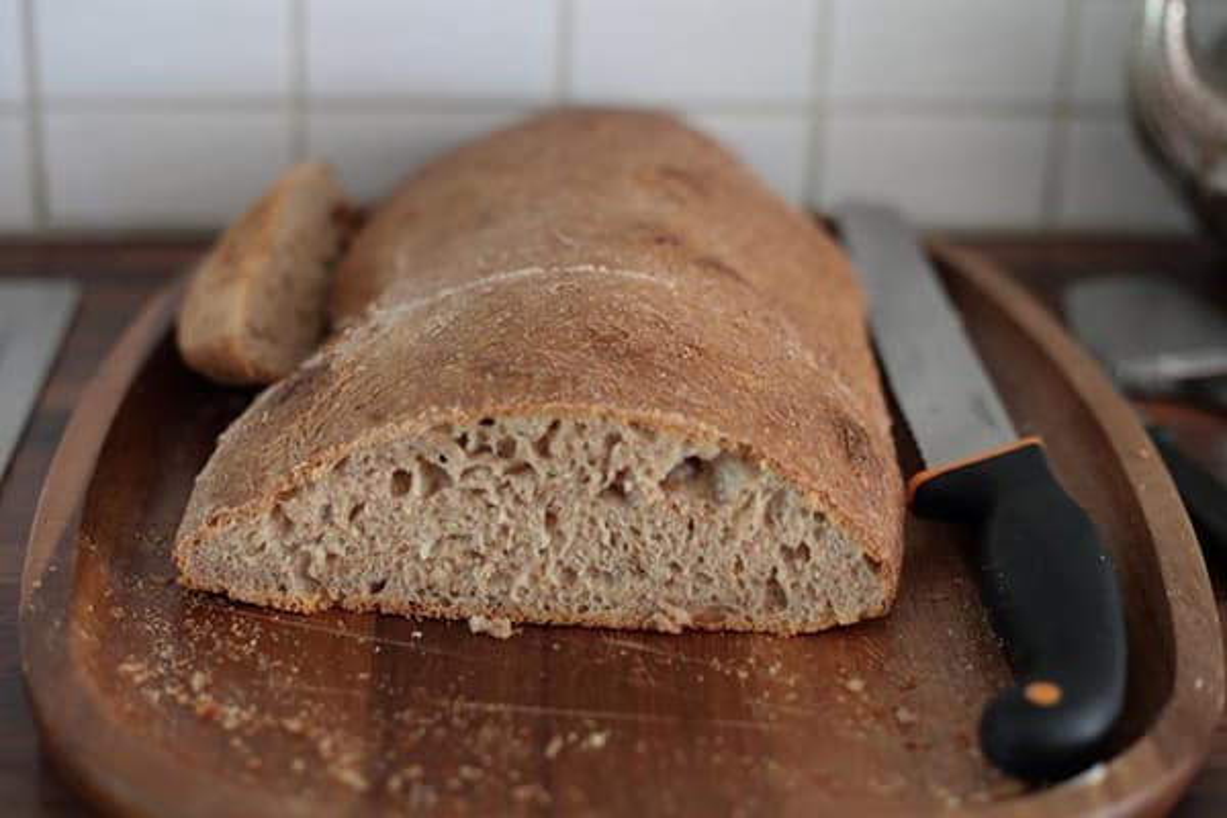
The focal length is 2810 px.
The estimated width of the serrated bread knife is 3.4 cm.
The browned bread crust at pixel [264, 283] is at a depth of 74.3 cm.
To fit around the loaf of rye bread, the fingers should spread 15.4 cm.
